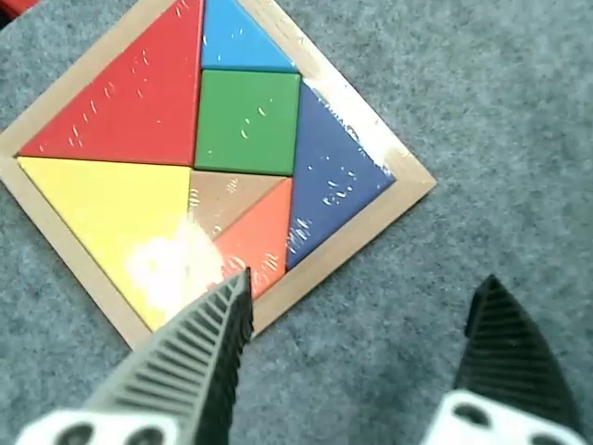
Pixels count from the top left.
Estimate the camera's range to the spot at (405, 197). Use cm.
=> 18.4 cm
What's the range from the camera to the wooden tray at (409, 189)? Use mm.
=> 184 mm
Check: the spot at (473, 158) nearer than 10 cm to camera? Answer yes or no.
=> no
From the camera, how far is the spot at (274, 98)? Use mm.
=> 191 mm
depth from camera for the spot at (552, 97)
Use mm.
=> 181 mm
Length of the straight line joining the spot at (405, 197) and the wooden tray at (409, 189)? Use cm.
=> 0.4 cm
